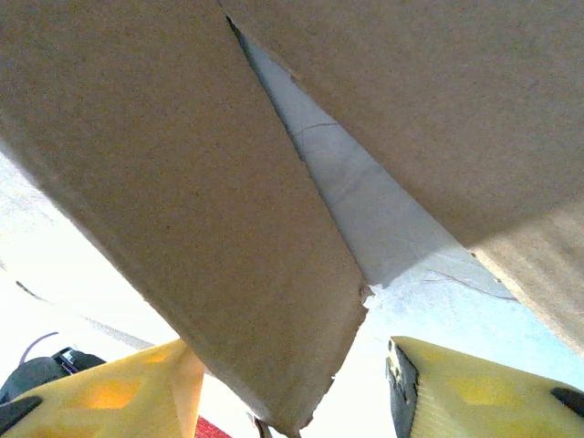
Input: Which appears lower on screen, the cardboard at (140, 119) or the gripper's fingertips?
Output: The gripper's fingertips are lower in the photo.
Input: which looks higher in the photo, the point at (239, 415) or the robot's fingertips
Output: In the photo, the robot's fingertips appear higher than the point at (239, 415).
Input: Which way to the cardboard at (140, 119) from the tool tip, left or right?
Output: That's left.
